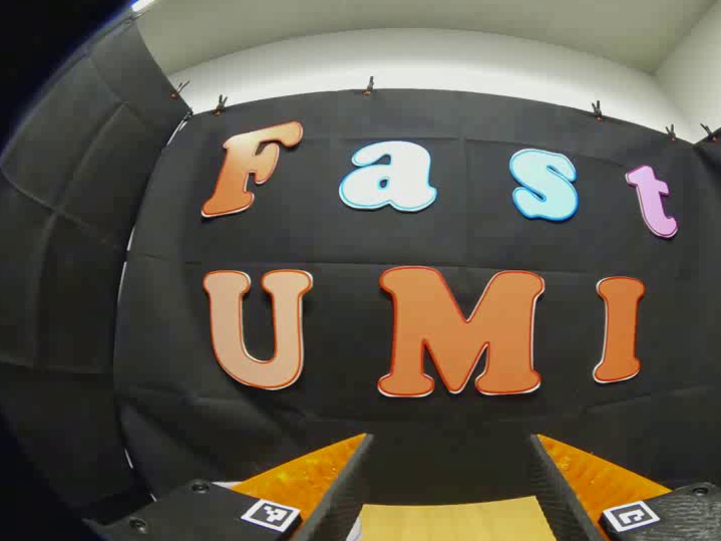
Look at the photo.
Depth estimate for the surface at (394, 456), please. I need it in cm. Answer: about 72.7 cm
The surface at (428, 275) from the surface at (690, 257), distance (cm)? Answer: about 104.0 cm
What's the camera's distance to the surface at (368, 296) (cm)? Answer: about 80.8 cm
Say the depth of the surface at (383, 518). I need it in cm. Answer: about 64.3 cm
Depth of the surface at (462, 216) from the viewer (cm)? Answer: about 84.3 cm
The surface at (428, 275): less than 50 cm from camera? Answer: no
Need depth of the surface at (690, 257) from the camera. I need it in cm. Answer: about 71.9 cm
